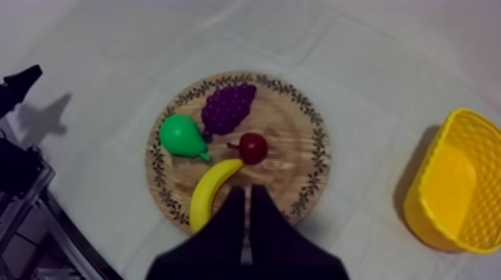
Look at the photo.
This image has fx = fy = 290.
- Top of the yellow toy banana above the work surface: 4 centimeters
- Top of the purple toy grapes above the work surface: 5 centimeters
